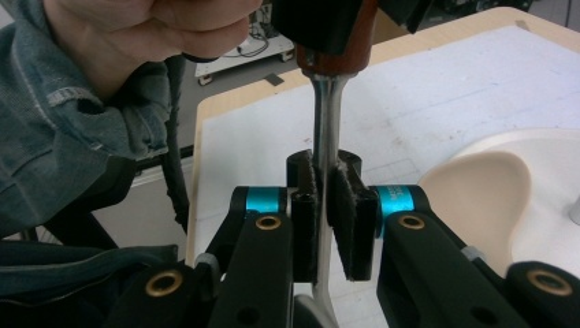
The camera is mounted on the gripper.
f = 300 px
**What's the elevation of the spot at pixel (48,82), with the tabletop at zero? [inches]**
Approx. 7.5 inches.

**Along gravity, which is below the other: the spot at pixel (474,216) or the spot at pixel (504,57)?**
The spot at pixel (504,57).

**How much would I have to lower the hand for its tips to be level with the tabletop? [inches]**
Approx. 6.2 inches.

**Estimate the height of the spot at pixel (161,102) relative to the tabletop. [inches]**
Approx. 5.8 inches.

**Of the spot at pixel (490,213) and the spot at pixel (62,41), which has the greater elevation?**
The spot at pixel (62,41).

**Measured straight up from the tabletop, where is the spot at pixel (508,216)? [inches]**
Approx. 1.1 inches.

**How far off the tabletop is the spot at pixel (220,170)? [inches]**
Approx. 0.0 inches.

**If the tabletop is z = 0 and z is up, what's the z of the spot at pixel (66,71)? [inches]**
Approx. 7.5 inches.

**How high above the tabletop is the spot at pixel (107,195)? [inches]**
Approx. 1.0 inches.

